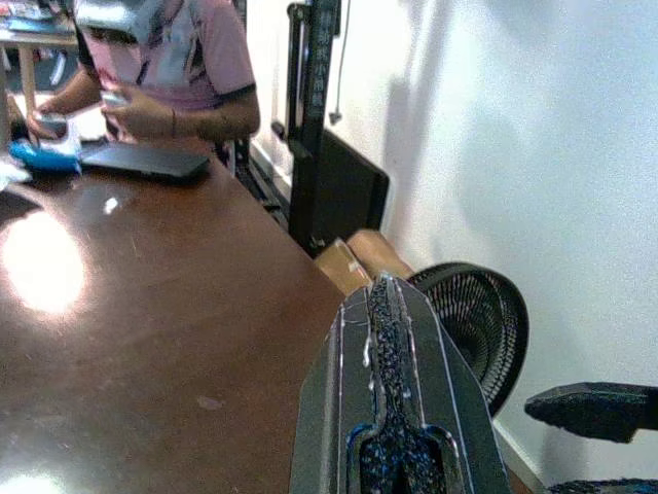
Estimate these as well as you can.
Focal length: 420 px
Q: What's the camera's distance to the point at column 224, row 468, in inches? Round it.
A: 9 in
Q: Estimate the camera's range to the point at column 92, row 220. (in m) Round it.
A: 0.45 m
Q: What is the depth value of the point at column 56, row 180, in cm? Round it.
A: 52 cm
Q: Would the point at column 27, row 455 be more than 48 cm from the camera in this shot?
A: No
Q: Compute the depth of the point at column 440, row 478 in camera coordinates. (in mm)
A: 60 mm
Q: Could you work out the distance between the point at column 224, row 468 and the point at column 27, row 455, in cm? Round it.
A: 11 cm
